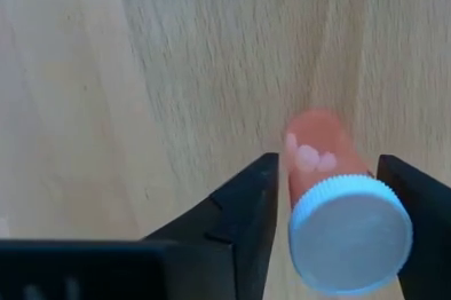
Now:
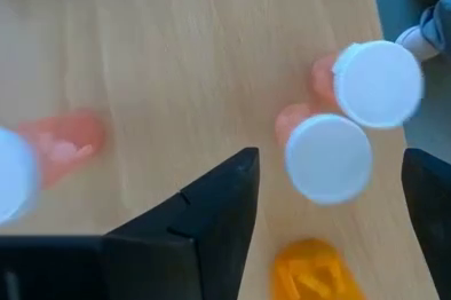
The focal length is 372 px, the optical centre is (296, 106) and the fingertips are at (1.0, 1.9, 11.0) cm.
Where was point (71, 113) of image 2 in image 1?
[313, 114]
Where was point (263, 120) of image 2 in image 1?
out of view
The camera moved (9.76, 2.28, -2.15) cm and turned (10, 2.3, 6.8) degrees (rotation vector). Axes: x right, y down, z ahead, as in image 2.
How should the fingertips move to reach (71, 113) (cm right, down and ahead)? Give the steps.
In image 1: (313, 114)
Lens distortion: small
With the camera's turn undone = (313, 114) rotated by (-10, -2.3, -6.8) degrees = (303, 178)
Parallax in x = 303 − 71 = 232 px
Pixels from centre = 303 − 296 = 7 px
Depth = (focal length × move right − pixels from centre × move ahead) / parallax = (372 × 9.76 − 7 × (-2.15)) / 232 = (3630.72 − (-15.05)) / 232 = 3645.77 / 232 = 15.7 cm
Right of the camera = (x − centre x) × depth / focal length = (71 − 296) × 15.7 / 372 = -9.5 cm
Down from the camera = (y − centre y) × depth / focal length = (113 − 106) × 15.7 / 372 = 0.3 cm
From the fingertips = (right, down, depth) − fingertips = (-9.5, 0.3, 15.7) − (1.0, 1.9, 11.0) = (-10.5, -1.6, 4.7) cm
Is that point where the fingertips would close? no
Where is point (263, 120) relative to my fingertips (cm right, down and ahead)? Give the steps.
In image 1: out of view, so can't triangulate
Depth ≈ 16.8 cm
Right of the camera = (x − centre x) × depth / focal length = (263 − 296) × 16.8 / 372 = -1.5 cm
Down from the camera = (y − centre y) × depth / focal length = (120 − 106) × 16.8 / 372 = 0.6 cm
From the fingertips = (right, down, depth) − fingertips = (-1.5, 0.6, 16.8) − (1.0, 1.9, 11.0) = (-2.5, -1.3, 5.8) cm
Is that point where the fingertips would close? no
